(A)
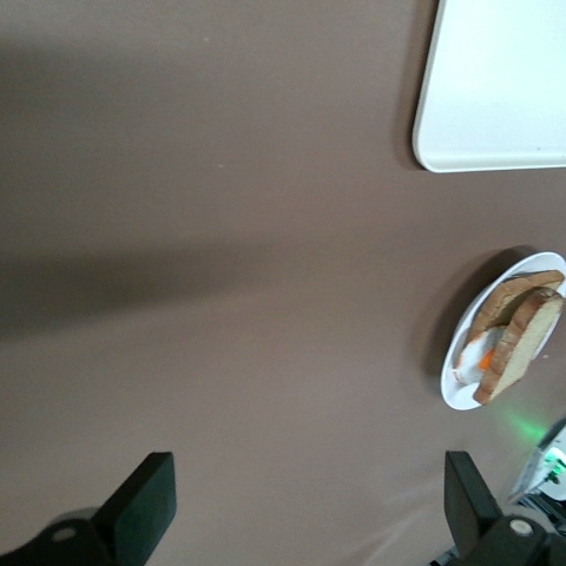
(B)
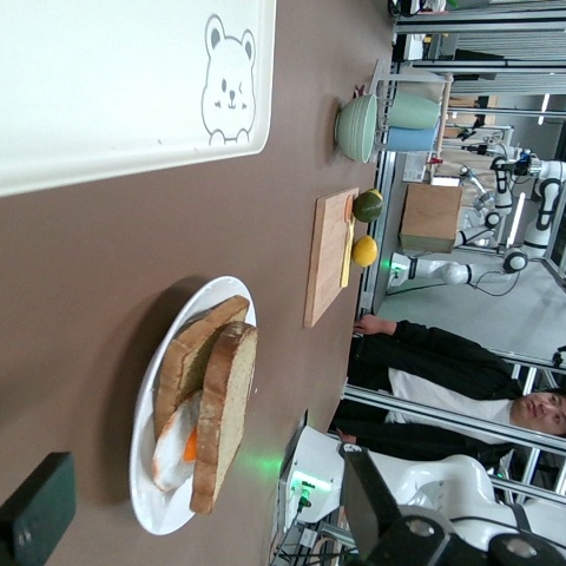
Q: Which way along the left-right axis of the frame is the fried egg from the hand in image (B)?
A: Left
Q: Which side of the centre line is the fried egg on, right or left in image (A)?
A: Right
